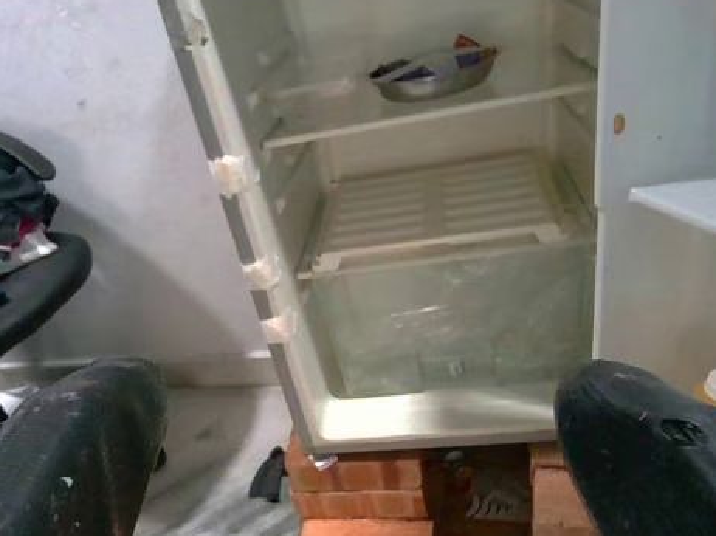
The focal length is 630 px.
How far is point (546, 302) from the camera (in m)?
0.806
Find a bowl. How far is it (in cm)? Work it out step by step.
Pixel: (431, 76)
Opposite edges: (378, 90), (495, 57)
Apparent span = sqrt((495 - 378)^2 + (90 - 57)^2) = 122 px
Physical span ≈ 13.8 cm
Distance from the camera = focal length * physical span / apparent span = 630 * 13.8 / 122 = 71.3 cm
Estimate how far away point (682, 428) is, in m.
0.071
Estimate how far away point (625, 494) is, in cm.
7.9
